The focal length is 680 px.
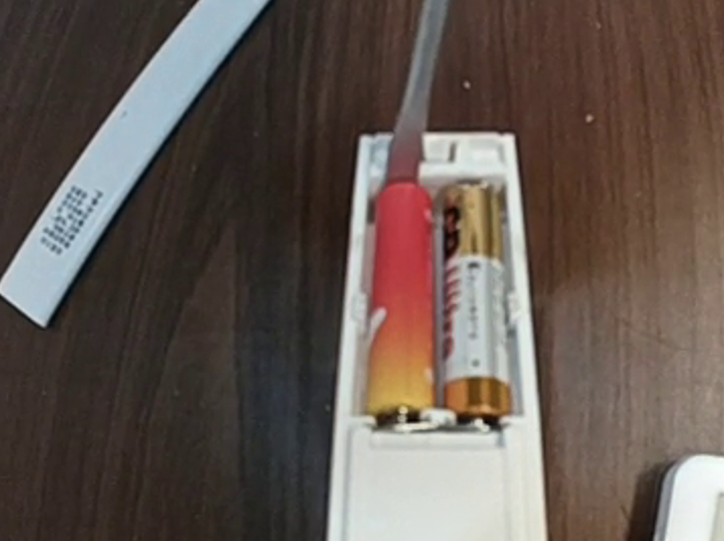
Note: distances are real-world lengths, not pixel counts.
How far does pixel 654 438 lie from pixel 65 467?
18.1 centimetres

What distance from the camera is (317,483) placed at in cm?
18.7

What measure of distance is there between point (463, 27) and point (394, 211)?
141mm

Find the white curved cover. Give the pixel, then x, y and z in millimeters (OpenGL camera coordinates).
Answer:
(138,142), at (-81, 46, -235)

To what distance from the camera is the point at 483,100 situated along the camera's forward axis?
0.711ft

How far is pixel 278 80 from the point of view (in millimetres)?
237

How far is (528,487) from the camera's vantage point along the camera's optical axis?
8.5 centimetres

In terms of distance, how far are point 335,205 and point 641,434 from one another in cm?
11.5

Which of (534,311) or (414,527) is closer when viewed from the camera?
(414,527)

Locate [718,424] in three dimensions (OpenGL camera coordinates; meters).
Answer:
(0.099, -0.043, -0.168)

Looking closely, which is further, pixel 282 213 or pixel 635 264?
pixel 282 213

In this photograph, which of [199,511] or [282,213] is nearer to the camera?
[199,511]

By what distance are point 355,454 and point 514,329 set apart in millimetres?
30

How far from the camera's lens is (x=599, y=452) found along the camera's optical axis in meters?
0.17

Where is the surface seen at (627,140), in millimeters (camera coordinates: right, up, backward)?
(84, 41, -202)

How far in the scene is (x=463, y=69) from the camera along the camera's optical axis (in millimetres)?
223

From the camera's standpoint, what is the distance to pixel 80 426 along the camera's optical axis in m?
0.21

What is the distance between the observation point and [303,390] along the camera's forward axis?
19.7cm
